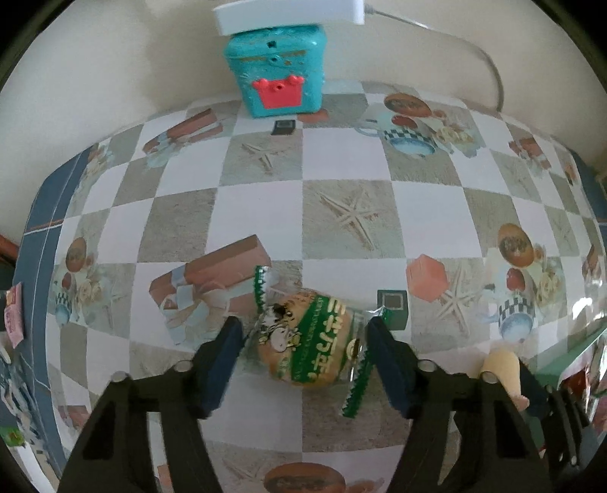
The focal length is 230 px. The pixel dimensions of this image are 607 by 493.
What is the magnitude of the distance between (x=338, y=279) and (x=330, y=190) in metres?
0.064

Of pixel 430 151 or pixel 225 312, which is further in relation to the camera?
pixel 430 151

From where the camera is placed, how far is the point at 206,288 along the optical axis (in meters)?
0.142

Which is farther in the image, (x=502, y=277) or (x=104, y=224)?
(x=104, y=224)

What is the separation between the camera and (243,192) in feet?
0.534

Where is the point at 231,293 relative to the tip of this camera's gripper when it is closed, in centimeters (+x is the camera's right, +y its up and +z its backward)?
(-4.4, 1.4, -1.0)

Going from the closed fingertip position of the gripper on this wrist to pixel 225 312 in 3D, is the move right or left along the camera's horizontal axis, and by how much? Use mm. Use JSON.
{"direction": "left", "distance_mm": 47}

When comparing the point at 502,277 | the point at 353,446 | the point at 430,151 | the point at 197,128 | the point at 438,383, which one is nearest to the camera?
the point at 438,383

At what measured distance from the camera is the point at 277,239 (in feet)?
0.488

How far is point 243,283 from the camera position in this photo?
14.2cm

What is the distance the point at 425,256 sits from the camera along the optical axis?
0.453 ft

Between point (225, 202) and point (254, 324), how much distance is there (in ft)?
0.295

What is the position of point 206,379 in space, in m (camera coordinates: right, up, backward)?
(-0.033, -0.041, -0.068)

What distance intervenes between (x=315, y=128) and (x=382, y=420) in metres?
0.226

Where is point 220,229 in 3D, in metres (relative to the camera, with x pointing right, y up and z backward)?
(-0.057, 0.021, -0.154)

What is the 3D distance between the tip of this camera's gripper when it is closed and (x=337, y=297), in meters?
0.025

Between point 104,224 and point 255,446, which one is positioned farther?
point 104,224

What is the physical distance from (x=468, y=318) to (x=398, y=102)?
215mm

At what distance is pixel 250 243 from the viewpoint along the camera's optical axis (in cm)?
14.9

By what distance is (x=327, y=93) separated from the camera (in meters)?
0.198

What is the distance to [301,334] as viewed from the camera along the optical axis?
0.110 m

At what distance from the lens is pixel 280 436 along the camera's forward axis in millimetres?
111

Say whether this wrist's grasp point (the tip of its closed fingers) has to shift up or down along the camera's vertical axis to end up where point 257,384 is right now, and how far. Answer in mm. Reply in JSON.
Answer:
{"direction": "down", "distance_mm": 39}

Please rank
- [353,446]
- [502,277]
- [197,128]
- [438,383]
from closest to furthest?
[438,383]
[353,446]
[502,277]
[197,128]

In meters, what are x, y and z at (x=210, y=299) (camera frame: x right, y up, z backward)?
(-0.059, -0.025, -0.140)

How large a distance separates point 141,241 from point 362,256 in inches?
6.71

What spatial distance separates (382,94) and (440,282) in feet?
0.663
